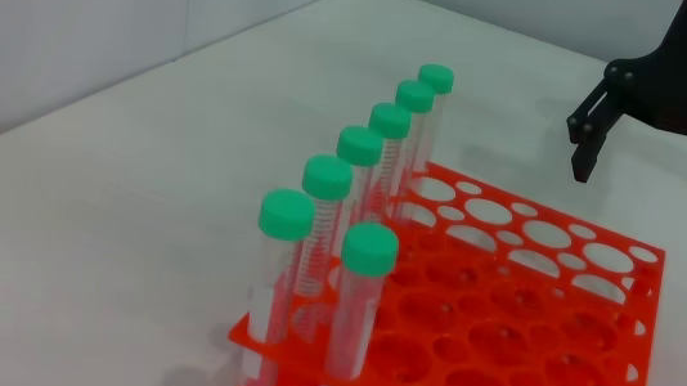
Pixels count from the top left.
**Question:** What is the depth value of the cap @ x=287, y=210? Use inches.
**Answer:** I'd say 11.7 inches.

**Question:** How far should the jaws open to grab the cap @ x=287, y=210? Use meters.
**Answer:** Around 0.020 meters, I'd say.

